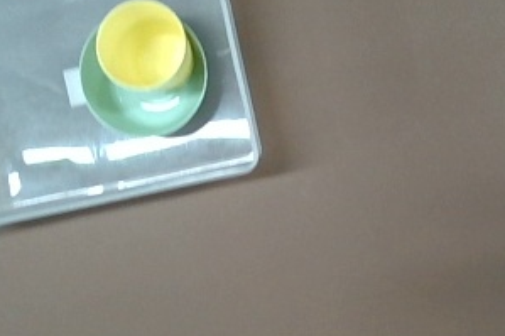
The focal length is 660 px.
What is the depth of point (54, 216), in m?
0.654
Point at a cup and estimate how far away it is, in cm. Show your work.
Pixel: (142, 46)
Endpoints: (120, 3), (168, 98)
Size in the image = √((168 - 120)² + (98 - 3)²) = 106 px
Actual size ≈ 8.7 cm
Depth = focal length × actual size / size in the image = 660 × 8.7 / 106 = 54.2 cm
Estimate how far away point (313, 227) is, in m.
0.650
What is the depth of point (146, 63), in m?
0.561
